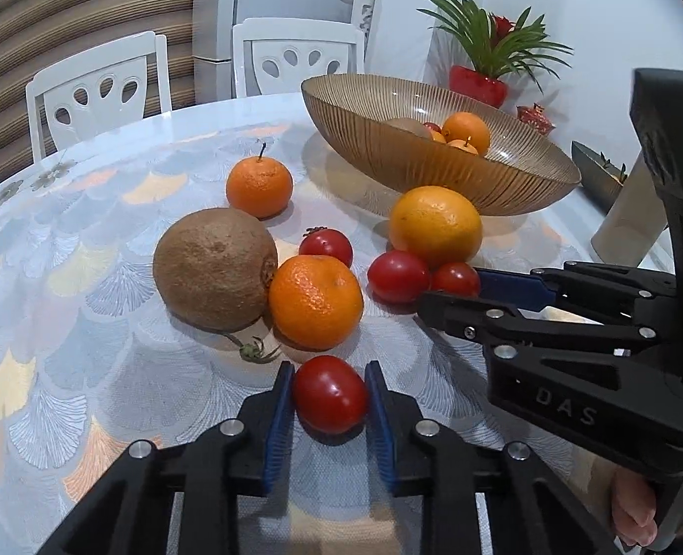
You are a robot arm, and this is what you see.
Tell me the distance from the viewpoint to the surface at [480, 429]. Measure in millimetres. 116mm.
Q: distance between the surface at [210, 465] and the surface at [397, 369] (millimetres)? Estimated: 95mm.
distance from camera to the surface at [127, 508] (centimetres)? 4cm from the camera.
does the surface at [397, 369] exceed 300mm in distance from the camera no
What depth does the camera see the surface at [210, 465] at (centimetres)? The surface at [210, 465] sits about 6cm away.
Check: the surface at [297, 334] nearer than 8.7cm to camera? no
